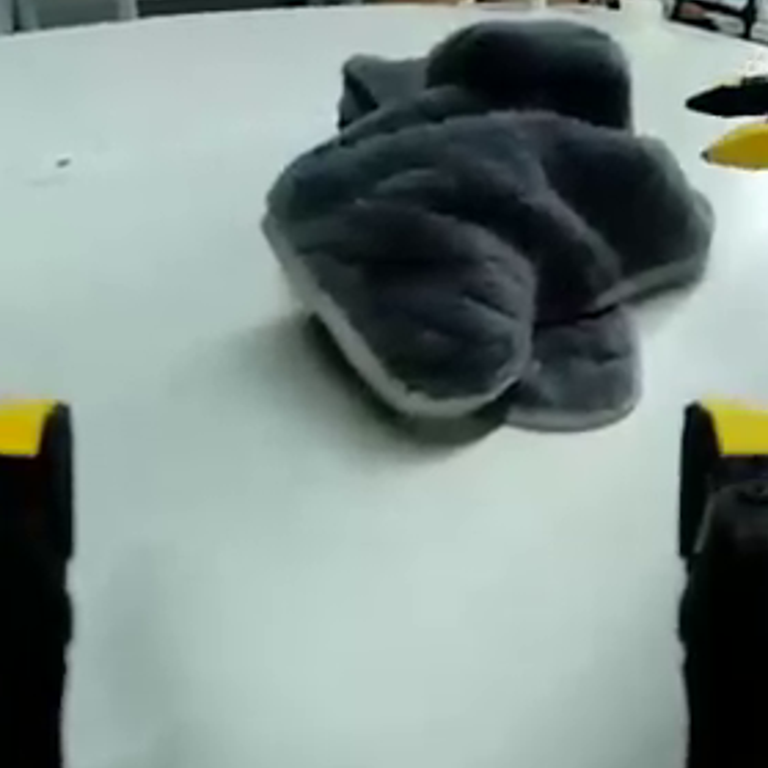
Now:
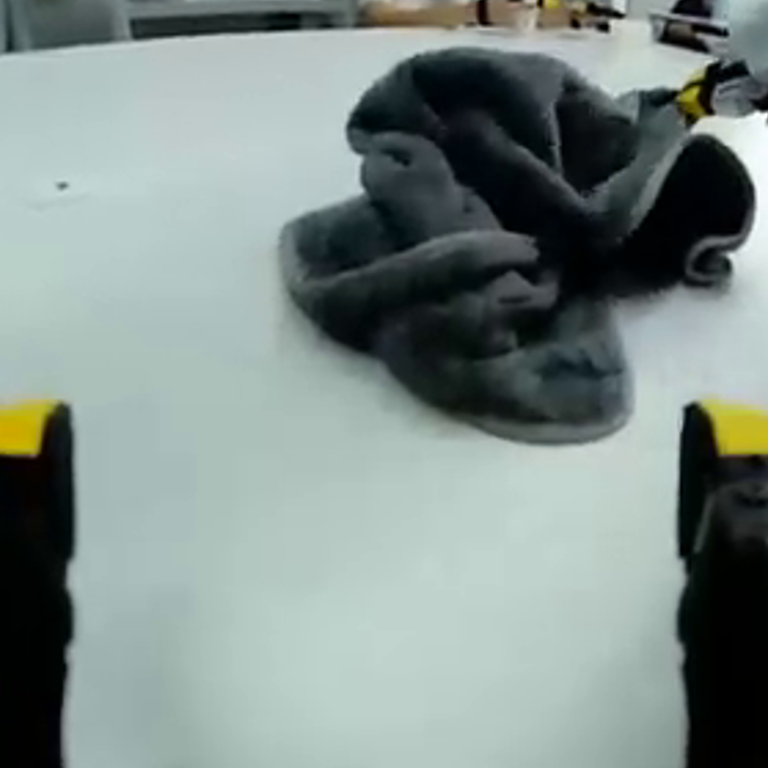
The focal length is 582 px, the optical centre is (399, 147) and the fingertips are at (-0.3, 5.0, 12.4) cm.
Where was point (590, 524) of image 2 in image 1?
[591, 517]
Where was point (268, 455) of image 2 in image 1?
[261, 443]
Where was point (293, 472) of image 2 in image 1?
[286, 461]
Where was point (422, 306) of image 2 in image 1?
[418, 288]
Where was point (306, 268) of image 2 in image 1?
[300, 247]
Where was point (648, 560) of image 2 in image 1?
[649, 555]
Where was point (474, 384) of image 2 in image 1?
[473, 368]
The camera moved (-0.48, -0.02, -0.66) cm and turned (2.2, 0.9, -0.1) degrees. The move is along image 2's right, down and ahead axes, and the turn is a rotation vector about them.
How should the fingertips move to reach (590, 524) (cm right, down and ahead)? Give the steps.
Match in image 1: (591, 517)
Lens distortion: too large to triangulate
Depth by eye ≈ 16.0 cm
Right of the camera ≈ 6.5 cm
Down from the camera ≈ 12.9 cm
Offset = (right, down, depth) − fingertips = (6.5, 12.9, 16.0) − (-0.3, 5.0, 12.4) = (6.8, 7.9, 3.6) cm
Between the fingers? no
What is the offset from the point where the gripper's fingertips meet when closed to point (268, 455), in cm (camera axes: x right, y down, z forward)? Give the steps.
Match in image 1: (261, 443)
Lens distortion: noticeable, but triangulation still works here
With the camera's turn undone = (261, 443) rotated by (-2.2, -0.9, 0.1) degrees = (248, 473)
Shift in x = 248 − 268 = -20 px
Pixels from centre = 248 − 399 = -151 px
Depth = (focal length × move right − pixels from centre × move ahead) ÷ shift = (582 × (-0.48) − (-151) × (-0.66)) ÷ (-20) = (-279.36 − 99.66) ÷ (-20) = -379.02 ÷ (-20) = 19.0 cm
Right of the camera ≈ -4.9 cm
Down from the camera ≈ 11.5 cm
Offset = (right, down, depth) − fingertips = (-4.9, 11.5, 19.0) − (-0.3, 5.0, 12.4) = (-4.6, 6.5, 6.6) cm
Between the fingers? no
